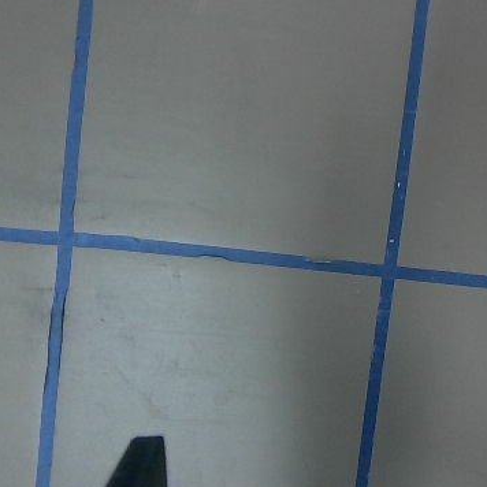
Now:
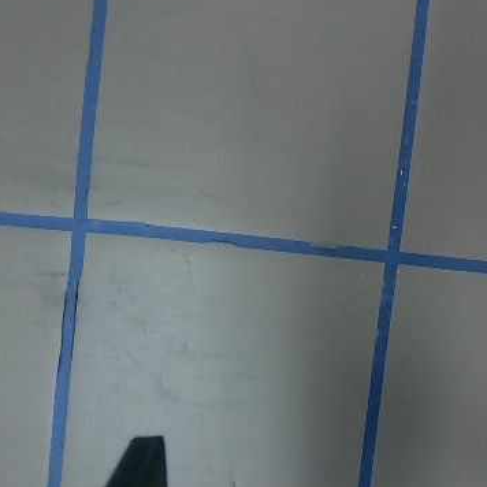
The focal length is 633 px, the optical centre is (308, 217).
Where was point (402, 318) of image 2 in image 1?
[399, 333]
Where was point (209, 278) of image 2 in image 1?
[201, 293]
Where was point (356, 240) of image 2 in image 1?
[352, 254]
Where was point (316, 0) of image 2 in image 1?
[311, 6]
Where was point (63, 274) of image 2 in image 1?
[49, 289]
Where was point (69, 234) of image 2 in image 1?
[54, 248]
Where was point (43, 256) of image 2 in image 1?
[28, 271]
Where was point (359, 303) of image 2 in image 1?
[354, 318]
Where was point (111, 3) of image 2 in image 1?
[97, 8]
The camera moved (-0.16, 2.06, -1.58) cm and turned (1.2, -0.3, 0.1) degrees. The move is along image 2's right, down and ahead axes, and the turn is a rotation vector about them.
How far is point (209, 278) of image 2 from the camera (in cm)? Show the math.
Same point in image 1: (201, 293)
Lens distortion: small
With the camera's turn undone = (201, 293) rotated by (-1.2, 0.3, -0.1) degrees = (204, 307)
Disparity in y = 307 - 278 = 29 px
Pixels from centre = 307 - 217 = 90 px
Depth = (focal length · move down - pixels from centre · move ahead) / disparity = (633 · 2.06 - 90 · (-1.58)) / 29 = (1303.98 - (-142.2)) / 29 = 1446.18 / 29 = 49.9 cm
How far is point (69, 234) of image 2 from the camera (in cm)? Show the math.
Same point in image 1: (54, 248)
Lens distortion: small
With the camera's turn undone = (54, 248) rotated by (-1.2, 0.3, -0.1) degrees = (58, 262)
Disparity in y = 262 - 234 = 28 px
Pixels from centre = 262 - 217 = 45 px
Depth = (focal length · move down - pixels from centre · move ahead) / disparity = (633 · 2.06 - 45 · (-1.58)) / 28 = (1303.98 - (-71.1)) / 28 = 1375.08 / 28 = 49.1 cm
